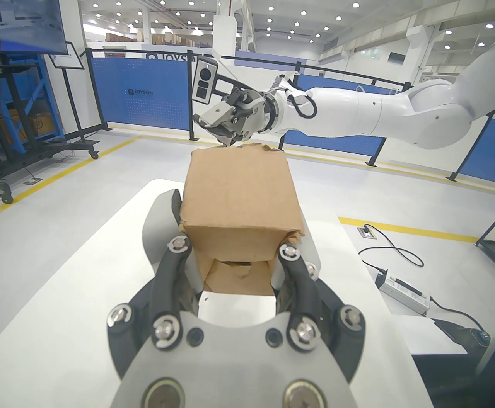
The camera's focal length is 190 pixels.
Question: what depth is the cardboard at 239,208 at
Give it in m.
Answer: 0.101 m

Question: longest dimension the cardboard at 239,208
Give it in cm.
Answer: 10.5 cm

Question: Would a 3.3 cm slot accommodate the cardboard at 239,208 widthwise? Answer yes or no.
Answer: no

